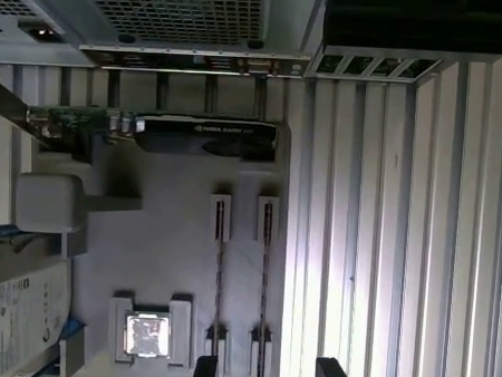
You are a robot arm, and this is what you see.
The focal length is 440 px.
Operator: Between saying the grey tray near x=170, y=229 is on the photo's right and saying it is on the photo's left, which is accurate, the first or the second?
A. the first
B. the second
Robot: B. the second
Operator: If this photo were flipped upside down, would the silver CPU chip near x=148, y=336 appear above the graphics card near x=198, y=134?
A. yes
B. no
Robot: A. yes
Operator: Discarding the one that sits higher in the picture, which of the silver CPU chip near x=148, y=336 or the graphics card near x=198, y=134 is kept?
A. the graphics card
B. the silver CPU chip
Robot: B. the silver CPU chip
